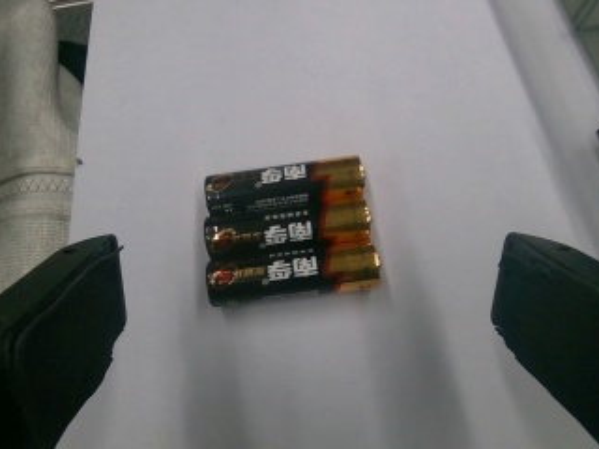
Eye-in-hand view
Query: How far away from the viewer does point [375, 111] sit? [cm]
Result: 14.9 centimetres.
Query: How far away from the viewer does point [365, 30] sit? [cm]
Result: 16.3 centimetres.
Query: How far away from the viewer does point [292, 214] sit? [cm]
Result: 11.9 centimetres.
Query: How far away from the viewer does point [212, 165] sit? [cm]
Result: 14.3 centimetres.
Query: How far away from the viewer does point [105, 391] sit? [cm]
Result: 11.7 centimetres.
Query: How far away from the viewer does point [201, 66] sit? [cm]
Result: 16.0 centimetres.
